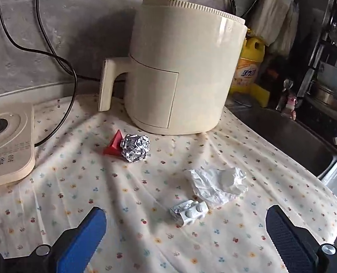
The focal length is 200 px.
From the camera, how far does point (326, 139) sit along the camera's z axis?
0.555m

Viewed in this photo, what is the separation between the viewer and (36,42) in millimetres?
355

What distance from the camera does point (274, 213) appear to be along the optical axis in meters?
0.094

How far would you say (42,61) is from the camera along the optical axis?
39.0 centimetres

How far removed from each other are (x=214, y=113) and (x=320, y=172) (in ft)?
1.491

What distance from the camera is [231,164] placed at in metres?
0.364

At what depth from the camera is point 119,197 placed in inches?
10.31

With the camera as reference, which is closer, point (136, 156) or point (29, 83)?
point (136, 156)

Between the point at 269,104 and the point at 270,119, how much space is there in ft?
0.186

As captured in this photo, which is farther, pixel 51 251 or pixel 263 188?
pixel 263 188

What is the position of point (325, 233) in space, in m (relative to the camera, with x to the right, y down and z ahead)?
(0.267, 0.164, 0.243)

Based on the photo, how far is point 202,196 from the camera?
276mm

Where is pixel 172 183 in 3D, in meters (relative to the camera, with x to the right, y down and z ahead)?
(0.006, 0.071, 0.305)

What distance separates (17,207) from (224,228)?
11.40 inches

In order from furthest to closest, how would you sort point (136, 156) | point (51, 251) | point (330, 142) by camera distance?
point (330, 142) → point (136, 156) → point (51, 251)

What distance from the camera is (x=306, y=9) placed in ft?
1.862

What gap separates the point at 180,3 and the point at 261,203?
34.5cm

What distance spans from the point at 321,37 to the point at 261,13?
0.261 metres

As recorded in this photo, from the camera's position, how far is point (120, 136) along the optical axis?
33.0cm

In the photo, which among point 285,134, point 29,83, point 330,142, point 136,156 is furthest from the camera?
point 285,134

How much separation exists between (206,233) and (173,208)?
0.056 meters

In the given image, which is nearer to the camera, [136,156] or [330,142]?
[136,156]

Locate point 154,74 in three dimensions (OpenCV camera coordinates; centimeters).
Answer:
(-2.4, -10.5, 33.0)
